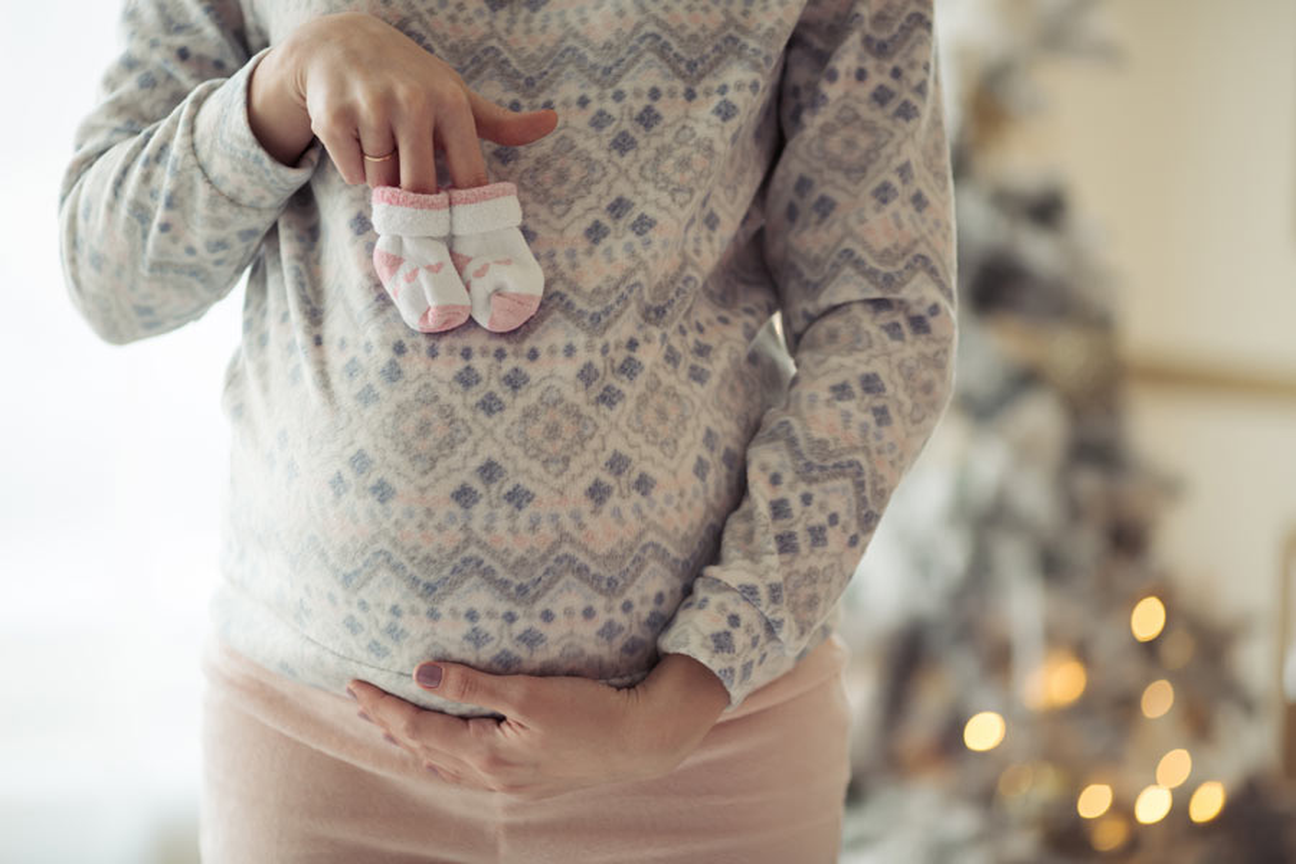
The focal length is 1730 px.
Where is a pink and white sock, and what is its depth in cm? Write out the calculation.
Location: (494, 255)
Endpoints: (475, 186), (513, 329)
Apparent size = sqrt((513 - 475)^2 + (329 - 186)^2) = 148 px
True size: about 7.5 cm
Depth = focal length * true size / apparent size = 1730 * 7.5 / 148 = 87.7 cm
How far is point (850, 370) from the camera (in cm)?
95.1
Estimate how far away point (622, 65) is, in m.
0.940
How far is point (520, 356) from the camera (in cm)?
89.2
